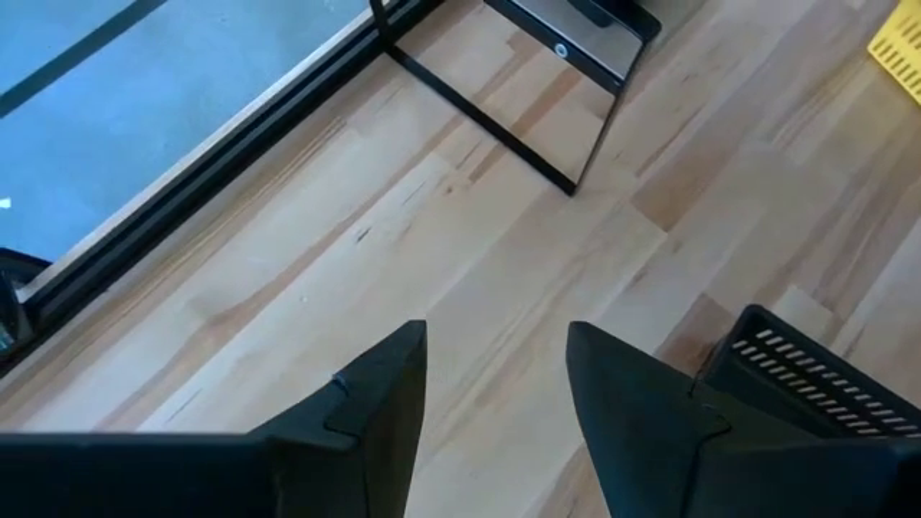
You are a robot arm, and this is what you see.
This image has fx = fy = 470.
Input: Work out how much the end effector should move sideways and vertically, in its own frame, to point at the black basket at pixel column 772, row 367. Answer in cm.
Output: 19.2 centimeters to the right, then 11.3 centimeters down.
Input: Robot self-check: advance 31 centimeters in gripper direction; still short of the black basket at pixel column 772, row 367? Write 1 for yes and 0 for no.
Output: 0
